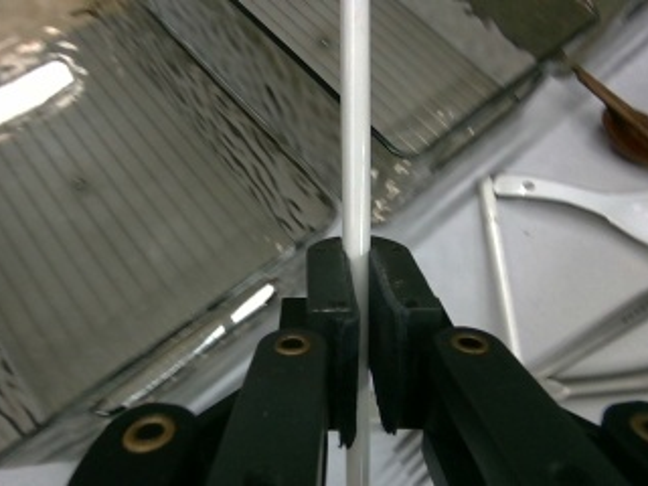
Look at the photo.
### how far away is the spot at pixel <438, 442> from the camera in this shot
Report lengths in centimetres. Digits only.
7.1

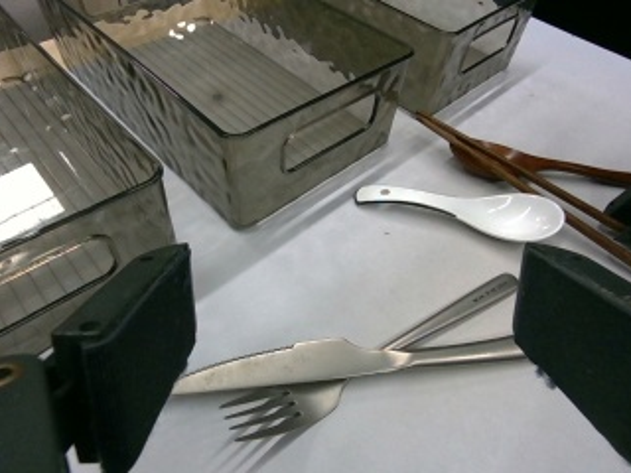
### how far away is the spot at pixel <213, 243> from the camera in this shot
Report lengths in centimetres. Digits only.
26.7

